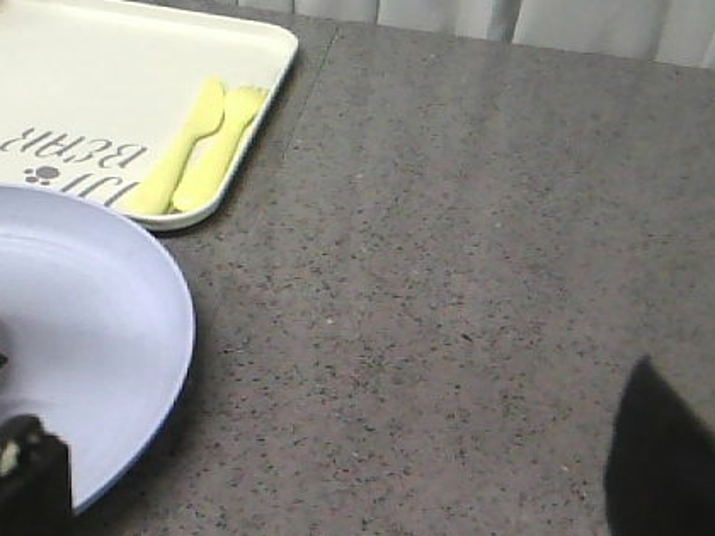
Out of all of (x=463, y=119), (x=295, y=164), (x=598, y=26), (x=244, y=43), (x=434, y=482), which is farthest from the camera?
(x=598, y=26)

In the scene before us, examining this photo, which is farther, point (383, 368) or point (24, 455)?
point (383, 368)

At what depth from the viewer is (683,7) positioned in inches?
26.01

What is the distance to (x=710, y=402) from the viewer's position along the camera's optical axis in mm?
398

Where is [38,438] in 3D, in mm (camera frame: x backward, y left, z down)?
(-104, 40, 21)

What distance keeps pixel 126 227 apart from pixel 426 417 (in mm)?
170

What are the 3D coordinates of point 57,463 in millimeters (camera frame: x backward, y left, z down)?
(-112, 40, 26)

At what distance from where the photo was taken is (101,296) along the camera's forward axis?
0.400 metres

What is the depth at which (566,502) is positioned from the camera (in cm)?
34.7

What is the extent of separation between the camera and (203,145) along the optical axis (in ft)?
1.694

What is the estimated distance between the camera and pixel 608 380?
15.83 inches

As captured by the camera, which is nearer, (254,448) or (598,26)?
(254,448)

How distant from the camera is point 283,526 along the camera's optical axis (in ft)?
1.063

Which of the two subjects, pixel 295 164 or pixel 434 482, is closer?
pixel 434 482

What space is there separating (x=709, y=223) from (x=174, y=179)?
31.6 cm

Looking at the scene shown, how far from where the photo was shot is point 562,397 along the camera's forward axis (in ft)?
1.281

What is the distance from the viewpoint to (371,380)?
0.387 m

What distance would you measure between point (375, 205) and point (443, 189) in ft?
0.155

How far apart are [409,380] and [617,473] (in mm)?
274

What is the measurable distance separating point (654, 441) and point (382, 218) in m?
0.384

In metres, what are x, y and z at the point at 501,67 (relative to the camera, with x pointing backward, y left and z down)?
(-0.651, -0.111, -0.155)

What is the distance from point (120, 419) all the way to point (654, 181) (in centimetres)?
36.7

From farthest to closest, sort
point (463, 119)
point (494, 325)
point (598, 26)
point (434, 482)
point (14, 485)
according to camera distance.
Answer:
point (598, 26) → point (463, 119) → point (494, 325) → point (434, 482) → point (14, 485)
